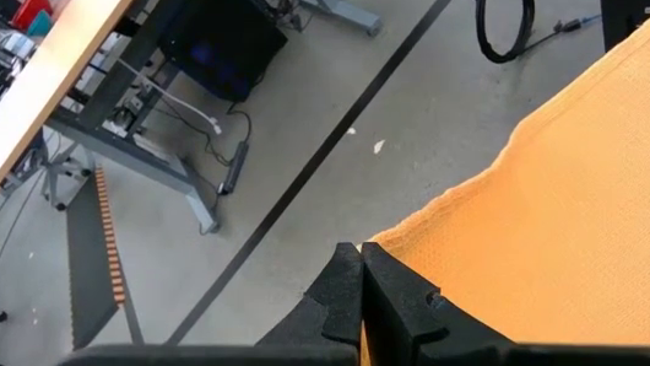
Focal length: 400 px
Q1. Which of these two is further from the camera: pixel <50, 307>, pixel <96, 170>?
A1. pixel <96, 170>

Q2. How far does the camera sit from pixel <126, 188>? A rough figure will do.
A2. ~2.7 meters

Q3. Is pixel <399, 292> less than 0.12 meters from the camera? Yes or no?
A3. yes

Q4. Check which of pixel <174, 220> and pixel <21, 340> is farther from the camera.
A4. pixel <21, 340>

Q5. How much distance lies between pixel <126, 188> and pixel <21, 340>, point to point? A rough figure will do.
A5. ~1.3 meters

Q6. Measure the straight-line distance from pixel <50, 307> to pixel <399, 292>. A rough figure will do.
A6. ~3.3 meters

